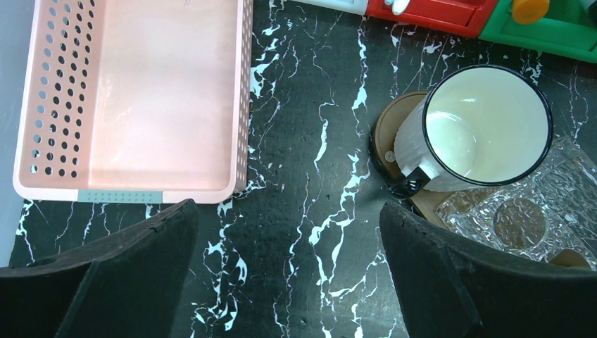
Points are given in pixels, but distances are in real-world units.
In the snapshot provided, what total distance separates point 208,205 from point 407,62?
280 millimetres

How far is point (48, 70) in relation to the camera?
30.4 centimetres

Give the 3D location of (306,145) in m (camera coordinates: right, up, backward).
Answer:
(0.015, 0.030, -0.344)

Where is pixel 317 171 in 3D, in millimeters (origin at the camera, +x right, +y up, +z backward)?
(28, 0, -339)

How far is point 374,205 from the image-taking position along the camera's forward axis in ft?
1.082

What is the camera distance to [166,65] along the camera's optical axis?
0.368m

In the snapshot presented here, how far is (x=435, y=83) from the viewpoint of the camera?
0.341m

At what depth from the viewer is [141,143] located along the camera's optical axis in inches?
14.10

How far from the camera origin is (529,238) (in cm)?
21.5

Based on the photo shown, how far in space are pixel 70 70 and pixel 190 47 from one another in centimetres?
13.2

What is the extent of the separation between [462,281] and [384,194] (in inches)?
10.20

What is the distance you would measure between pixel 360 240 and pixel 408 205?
0.064 meters

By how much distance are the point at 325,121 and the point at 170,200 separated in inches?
7.25

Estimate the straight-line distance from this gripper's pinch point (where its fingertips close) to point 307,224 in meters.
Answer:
0.189

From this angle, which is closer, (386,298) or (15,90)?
(386,298)

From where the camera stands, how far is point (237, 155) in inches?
10.68

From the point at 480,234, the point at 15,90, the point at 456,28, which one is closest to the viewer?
the point at 480,234

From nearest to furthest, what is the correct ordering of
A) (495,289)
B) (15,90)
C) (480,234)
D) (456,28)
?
(495,289) < (480,234) < (456,28) < (15,90)

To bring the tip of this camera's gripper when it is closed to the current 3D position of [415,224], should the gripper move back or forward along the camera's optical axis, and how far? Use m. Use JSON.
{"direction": "back", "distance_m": 0.041}

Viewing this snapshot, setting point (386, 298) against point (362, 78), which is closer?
point (386, 298)

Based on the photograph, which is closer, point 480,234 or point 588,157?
point 480,234

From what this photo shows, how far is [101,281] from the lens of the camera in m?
0.074

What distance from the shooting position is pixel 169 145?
1.167 ft

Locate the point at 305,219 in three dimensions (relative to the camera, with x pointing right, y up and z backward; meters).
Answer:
(0.013, -0.052, -0.334)

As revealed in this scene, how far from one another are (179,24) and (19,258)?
338 mm

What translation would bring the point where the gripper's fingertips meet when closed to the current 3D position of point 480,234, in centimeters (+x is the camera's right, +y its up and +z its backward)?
(13.9, -2.8, -7.0)

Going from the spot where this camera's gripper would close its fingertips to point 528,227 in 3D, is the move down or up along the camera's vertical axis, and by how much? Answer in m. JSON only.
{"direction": "down", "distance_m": 0.022}
